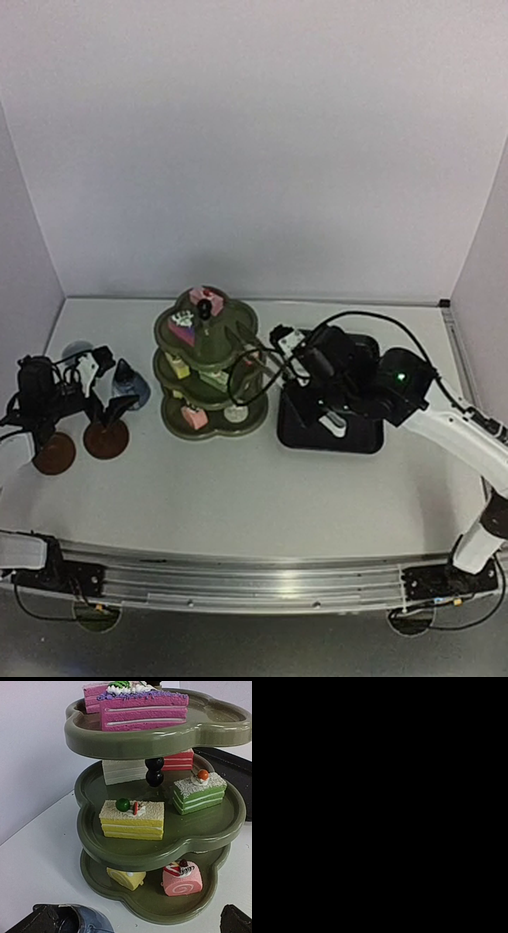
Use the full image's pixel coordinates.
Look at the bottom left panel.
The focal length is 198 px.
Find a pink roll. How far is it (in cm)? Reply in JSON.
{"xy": [182, 879], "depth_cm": 26.4}
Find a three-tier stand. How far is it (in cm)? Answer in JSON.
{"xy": [162, 739], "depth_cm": 11.8}
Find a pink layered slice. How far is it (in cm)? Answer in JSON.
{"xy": [142, 710], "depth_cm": 13.8}
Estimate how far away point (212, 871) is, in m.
0.304
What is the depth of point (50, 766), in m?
0.473
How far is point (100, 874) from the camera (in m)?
0.333
